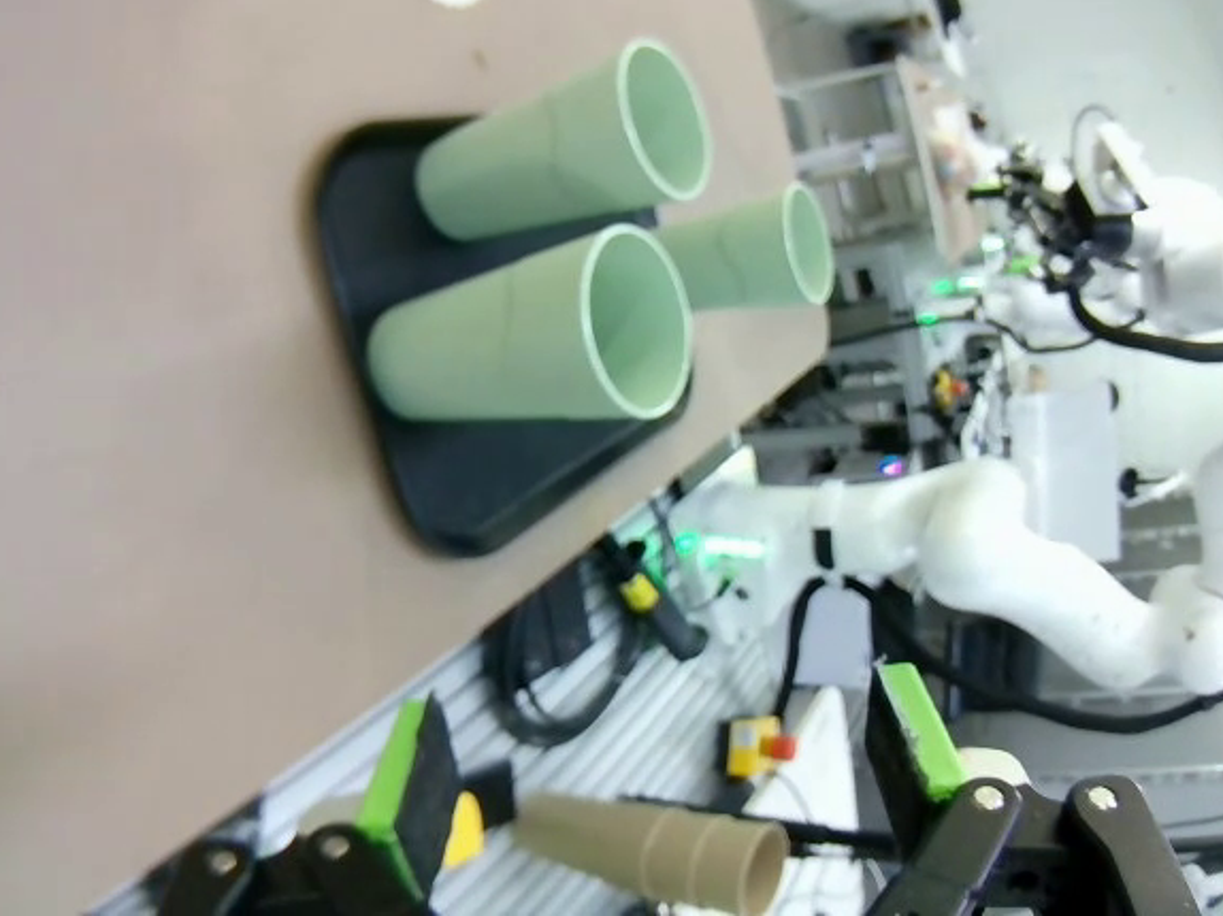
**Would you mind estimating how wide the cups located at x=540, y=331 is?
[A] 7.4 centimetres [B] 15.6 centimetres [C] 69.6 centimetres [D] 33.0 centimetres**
[A]

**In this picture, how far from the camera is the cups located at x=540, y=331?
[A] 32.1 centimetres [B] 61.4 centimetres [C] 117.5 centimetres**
[A]

